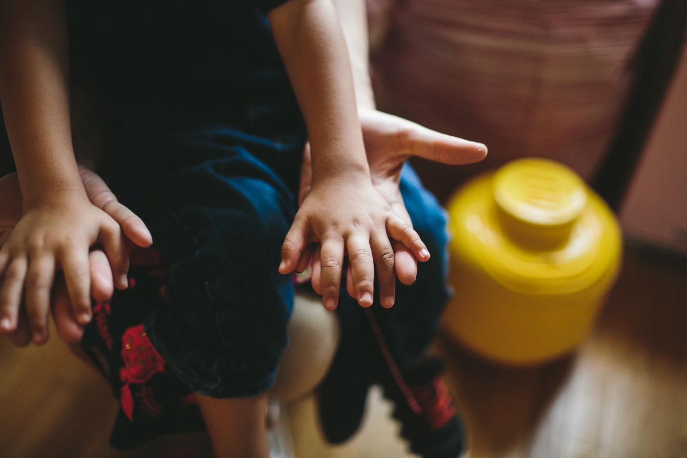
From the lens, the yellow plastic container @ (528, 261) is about 59 centimetres away.
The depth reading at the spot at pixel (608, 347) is 72 centimetres.
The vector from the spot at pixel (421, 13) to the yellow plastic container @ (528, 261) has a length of 29 centimetres.
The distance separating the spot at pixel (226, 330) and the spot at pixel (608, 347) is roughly 53 centimetres.
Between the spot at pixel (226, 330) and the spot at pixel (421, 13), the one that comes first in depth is the spot at pixel (226, 330).
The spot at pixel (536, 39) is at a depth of 62 centimetres.
